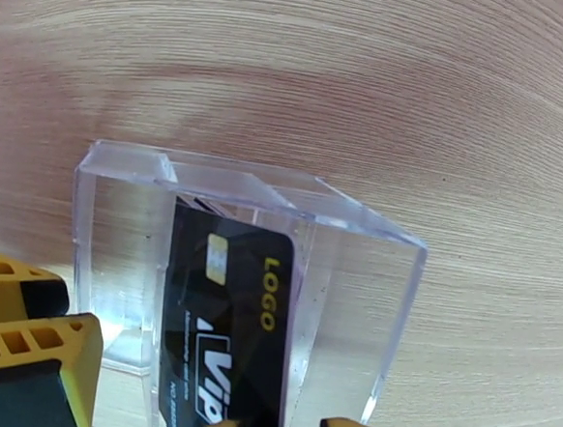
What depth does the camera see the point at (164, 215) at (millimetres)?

158

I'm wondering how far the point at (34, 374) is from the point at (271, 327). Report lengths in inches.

2.6

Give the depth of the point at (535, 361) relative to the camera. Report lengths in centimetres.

17.5

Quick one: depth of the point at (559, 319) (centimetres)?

16.9

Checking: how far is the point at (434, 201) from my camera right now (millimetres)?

157

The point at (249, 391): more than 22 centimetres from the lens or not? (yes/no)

No.

